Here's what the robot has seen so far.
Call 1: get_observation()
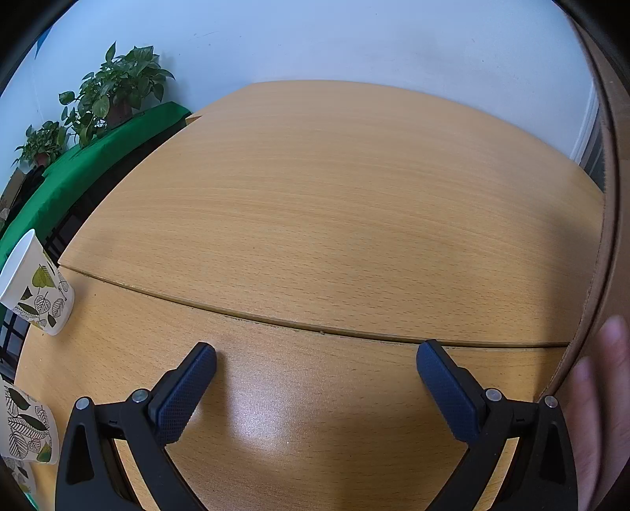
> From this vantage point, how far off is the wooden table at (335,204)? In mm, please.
Around 174 mm.
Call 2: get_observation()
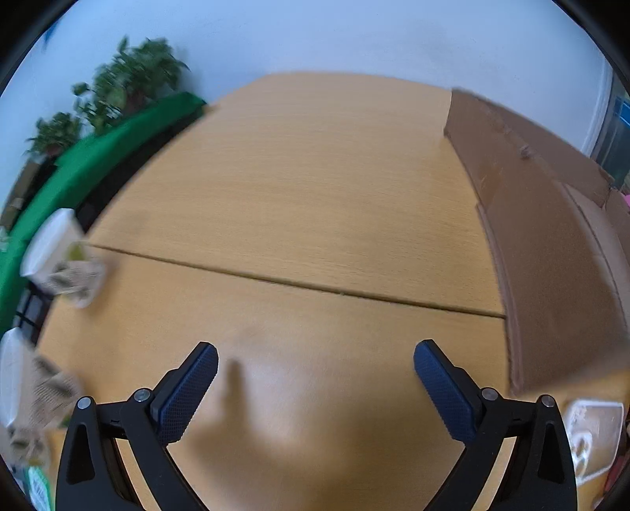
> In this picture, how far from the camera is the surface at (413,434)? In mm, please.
Around 98 mm.
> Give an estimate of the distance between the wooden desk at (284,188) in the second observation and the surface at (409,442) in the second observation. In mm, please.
Around 209 mm.
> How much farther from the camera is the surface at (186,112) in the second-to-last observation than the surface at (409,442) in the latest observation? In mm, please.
607 mm.
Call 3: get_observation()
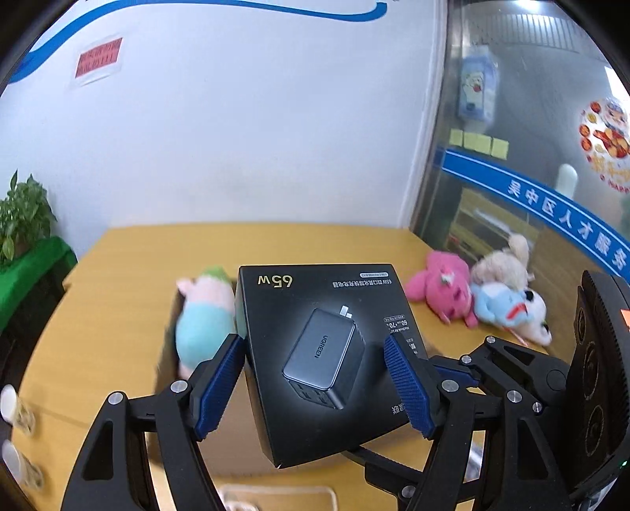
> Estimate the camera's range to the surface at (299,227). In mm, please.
Around 927 mm.
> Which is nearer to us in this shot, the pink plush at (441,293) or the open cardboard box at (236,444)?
The open cardboard box.
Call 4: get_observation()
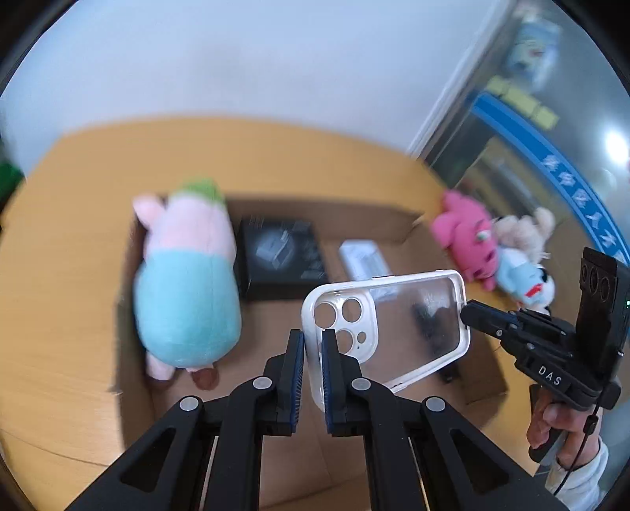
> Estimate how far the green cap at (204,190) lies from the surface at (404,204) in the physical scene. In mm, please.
Around 502 mm.
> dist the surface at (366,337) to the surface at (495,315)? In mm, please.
Around 113 mm.
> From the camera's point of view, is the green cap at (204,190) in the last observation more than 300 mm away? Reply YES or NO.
NO.
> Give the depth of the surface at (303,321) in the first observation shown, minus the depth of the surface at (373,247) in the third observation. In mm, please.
-748 mm.
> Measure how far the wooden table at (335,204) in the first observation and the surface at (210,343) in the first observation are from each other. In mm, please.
Around 127 mm.
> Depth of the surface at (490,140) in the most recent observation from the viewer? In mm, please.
Around 633 mm.
